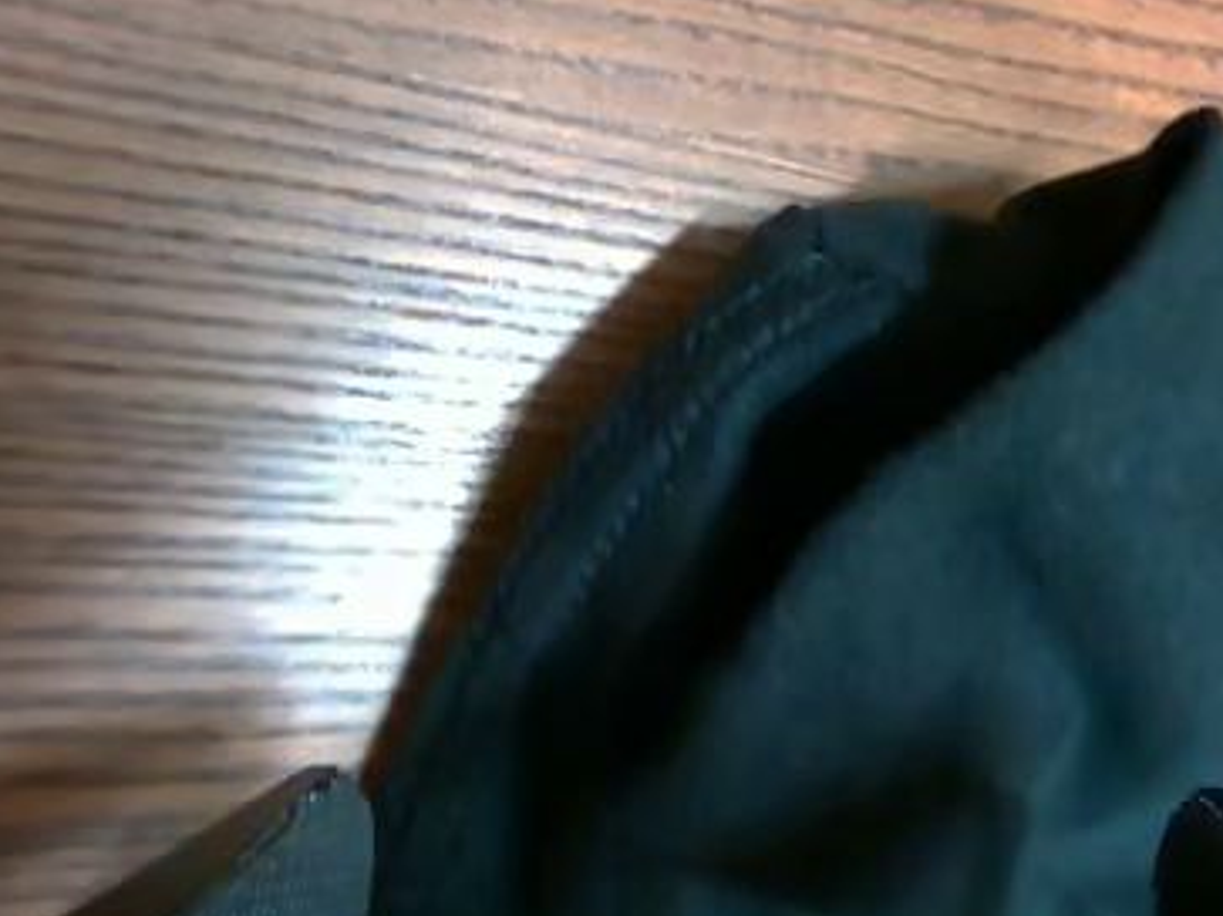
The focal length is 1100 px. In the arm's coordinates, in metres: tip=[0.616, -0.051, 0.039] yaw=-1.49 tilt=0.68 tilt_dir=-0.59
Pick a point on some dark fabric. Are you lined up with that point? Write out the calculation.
Dark fabric: at (982, 570)
Spot straight below the gripper: (615, 738)
Gap right in the picture ≈ 0.045 m
Gap up in the picture ≈ 0.020 m
Picture right, in the arm's axes = (cos(yaw), sin(yaw)) = (cos(-1.49), sin(-1.49)) = (0.081, -0.997)
Picture up, in the arm's axes = (-sin(yaw), cos(yaw)) = (0.997, 0.081)
Move = gap right × picture right + gap up × picture up = 0.045 × (0.081, -0.997) + 0.020 × (0.997, 0.081) = (0.024, -0.043) m
New position = tip + move = (0.616, -0.051) + (0.024, -0.043) = (0.640, -0.094) m
Length of the move = √(0.024² + (-0.043)²) = 0.049 m
Lined up (within 0.02 m)? 0.049 ≥ 0.02, so no
